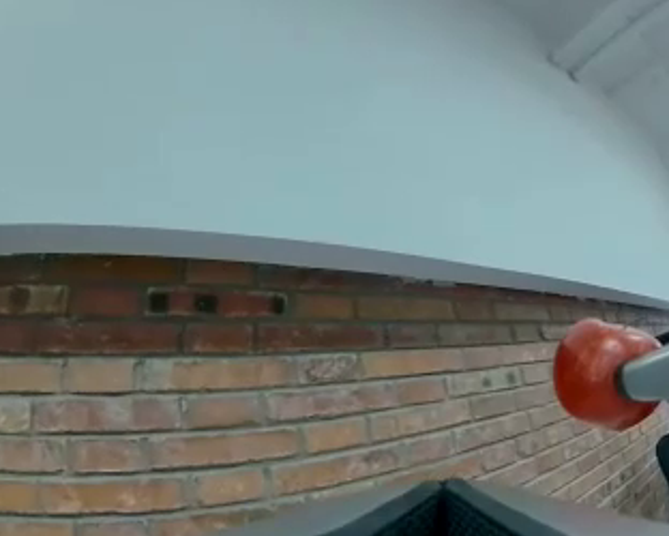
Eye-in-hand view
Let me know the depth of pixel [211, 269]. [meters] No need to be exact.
approximately 0.56 meters
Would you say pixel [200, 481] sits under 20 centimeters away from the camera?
no
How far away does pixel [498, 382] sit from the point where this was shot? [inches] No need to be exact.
approximately 25 inches
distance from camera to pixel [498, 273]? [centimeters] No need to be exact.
approximately 62 centimeters
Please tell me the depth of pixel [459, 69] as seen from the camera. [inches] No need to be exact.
approximately 33 inches
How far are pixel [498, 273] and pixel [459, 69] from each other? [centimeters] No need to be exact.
approximately 61 centimeters
